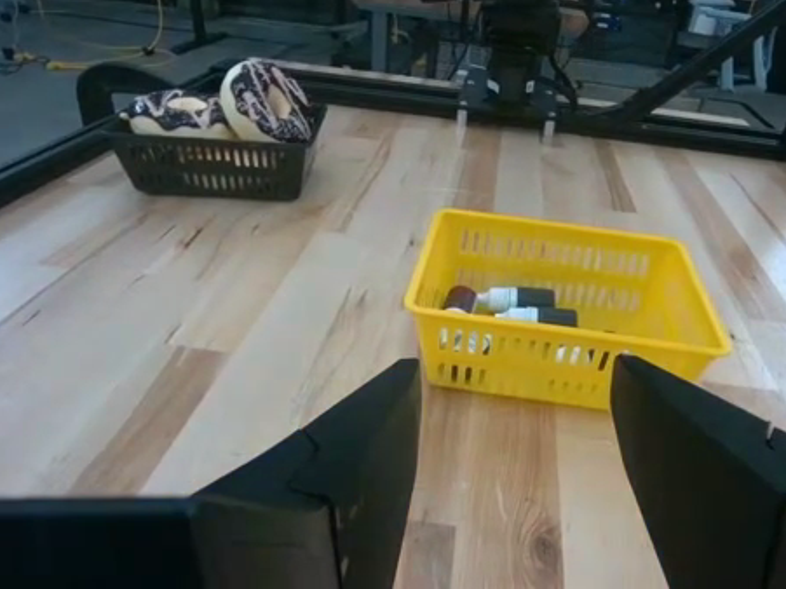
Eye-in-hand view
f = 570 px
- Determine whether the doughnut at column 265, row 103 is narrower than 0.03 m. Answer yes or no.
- No
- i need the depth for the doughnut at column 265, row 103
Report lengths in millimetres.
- I'd estimate 455 mm.
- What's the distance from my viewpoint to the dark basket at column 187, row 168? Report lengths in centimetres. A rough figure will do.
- Approximately 45 cm.
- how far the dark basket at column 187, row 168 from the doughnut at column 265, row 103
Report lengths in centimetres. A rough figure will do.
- The distance is about 8 cm.
